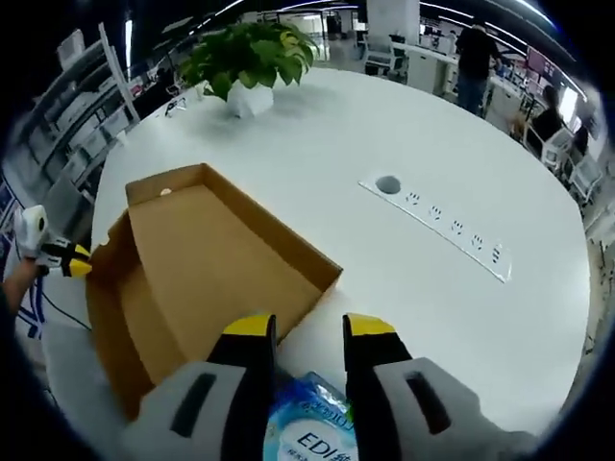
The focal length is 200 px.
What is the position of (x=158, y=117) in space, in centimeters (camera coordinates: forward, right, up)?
(82.6, -89.9, 65.6)

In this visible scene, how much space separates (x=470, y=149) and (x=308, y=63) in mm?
482

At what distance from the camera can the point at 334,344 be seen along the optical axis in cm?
19.0

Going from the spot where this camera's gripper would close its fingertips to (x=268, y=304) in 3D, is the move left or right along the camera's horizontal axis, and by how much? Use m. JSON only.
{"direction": "left", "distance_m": 0.050}

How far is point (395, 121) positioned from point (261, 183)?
35.6cm

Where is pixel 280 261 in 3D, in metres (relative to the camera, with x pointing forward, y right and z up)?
(0.235, -0.033, -0.041)

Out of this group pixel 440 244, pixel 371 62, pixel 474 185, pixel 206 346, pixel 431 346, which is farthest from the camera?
pixel 371 62

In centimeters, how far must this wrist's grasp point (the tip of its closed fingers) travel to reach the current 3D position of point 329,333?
9.3

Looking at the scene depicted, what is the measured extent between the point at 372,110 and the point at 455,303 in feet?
1.569

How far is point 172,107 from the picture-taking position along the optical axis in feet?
2.606

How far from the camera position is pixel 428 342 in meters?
0.171

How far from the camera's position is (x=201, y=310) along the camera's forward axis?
15.5 cm

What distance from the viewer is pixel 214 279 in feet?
0.620

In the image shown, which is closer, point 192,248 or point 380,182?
point 192,248

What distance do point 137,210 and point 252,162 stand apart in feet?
0.765

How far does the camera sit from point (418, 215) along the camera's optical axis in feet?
0.867

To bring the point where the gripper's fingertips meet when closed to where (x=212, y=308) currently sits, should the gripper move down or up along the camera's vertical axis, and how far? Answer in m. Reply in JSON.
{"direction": "down", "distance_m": 0.020}

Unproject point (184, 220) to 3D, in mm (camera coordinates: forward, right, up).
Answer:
(244, -173, 9)

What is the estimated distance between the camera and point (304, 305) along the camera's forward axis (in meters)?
0.193

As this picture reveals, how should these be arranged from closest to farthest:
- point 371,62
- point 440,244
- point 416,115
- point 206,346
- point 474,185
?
point 206,346
point 440,244
point 474,185
point 416,115
point 371,62

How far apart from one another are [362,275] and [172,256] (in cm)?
22.4

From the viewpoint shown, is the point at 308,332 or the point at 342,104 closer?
the point at 308,332

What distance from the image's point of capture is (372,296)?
0.214m

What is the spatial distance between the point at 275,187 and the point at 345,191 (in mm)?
114

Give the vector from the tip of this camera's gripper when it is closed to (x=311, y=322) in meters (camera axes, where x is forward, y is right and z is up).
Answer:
(0.079, -0.007, -0.050)

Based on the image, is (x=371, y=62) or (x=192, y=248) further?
(x=371, y=62)

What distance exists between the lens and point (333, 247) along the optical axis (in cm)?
25.5
